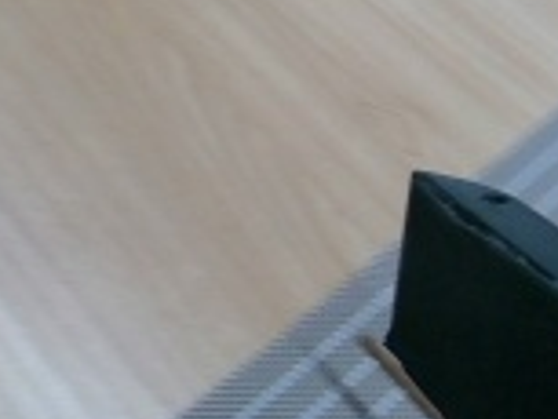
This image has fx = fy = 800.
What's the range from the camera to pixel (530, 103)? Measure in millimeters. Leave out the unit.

374

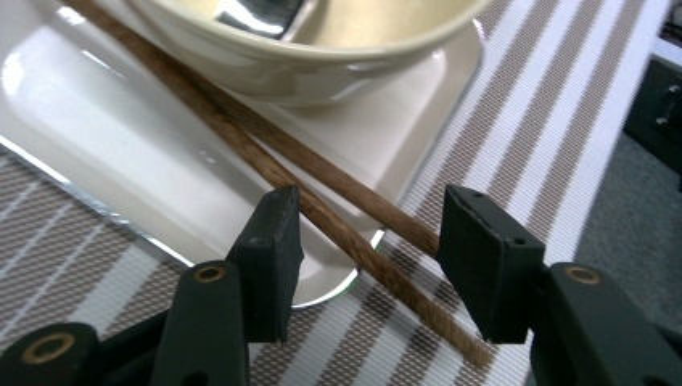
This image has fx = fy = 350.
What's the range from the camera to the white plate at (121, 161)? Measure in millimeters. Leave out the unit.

123

